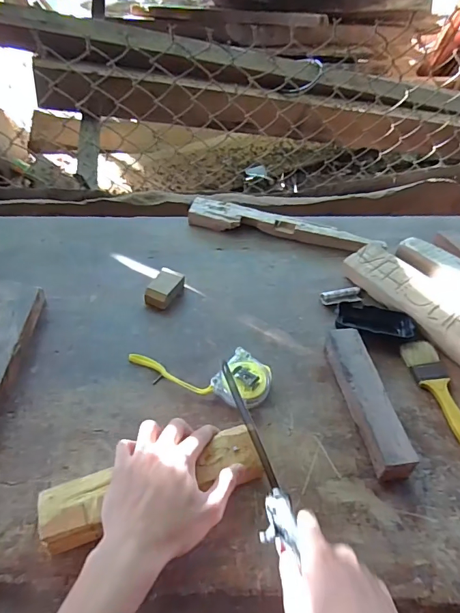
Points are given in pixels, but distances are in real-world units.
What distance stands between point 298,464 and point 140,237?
467 mm

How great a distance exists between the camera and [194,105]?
0.867 m

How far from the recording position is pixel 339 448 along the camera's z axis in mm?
503

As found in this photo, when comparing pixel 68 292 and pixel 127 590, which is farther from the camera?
pixel 68 292

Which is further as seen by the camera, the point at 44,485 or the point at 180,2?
the point at 180,2

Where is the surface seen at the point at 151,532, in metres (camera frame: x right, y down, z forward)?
(-0.064, 0.184, 0.345)

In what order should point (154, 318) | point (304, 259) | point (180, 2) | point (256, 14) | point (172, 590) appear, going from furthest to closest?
1. point (180, 2)
2. point (256, 14)
3. point (304, 259)
4. point (154, 318)
5. point (172, 590)

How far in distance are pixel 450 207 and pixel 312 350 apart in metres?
0.739

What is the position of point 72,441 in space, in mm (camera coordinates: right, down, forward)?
(-179, 152, 479)

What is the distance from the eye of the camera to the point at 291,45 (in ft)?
7.251

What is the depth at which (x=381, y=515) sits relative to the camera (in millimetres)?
453

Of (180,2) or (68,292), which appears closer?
(68,292)

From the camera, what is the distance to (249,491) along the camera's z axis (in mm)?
460

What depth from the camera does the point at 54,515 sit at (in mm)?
390

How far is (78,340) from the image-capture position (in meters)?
0.585

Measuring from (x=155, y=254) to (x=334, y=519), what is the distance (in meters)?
0.482

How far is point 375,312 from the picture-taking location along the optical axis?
2.153ft

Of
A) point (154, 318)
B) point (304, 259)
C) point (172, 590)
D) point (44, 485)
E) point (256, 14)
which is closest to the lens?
point (172, 590)

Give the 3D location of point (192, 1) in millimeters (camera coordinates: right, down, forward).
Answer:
(-209, -1716, 2385)

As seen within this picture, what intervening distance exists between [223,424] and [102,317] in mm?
242

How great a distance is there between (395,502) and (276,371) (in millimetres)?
208

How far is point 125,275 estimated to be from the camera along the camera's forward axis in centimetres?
68.4

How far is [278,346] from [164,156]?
66.56 inches
